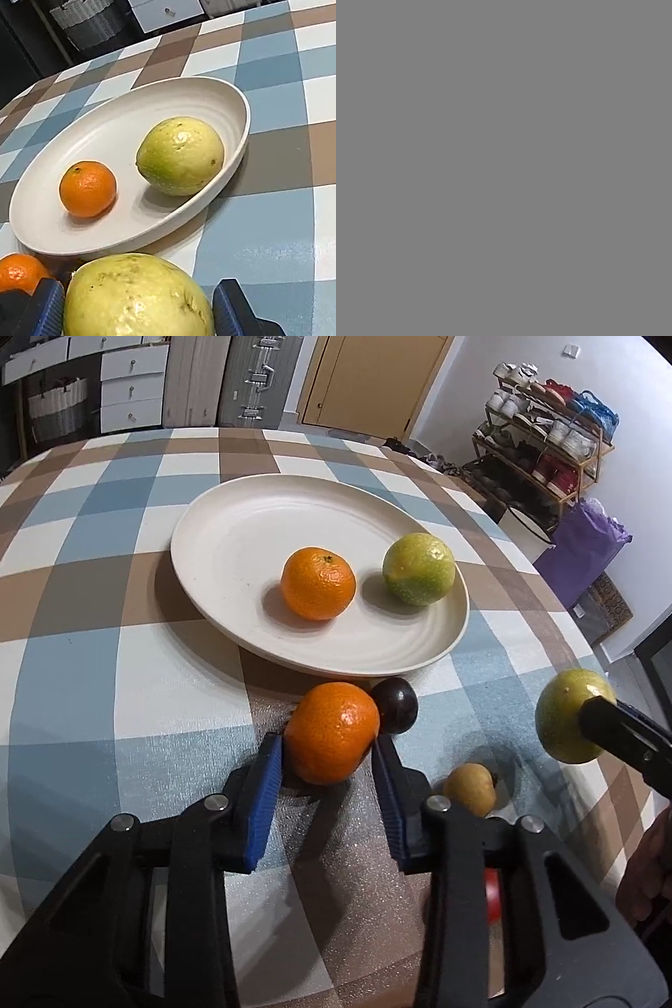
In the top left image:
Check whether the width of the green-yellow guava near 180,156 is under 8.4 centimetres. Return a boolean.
true

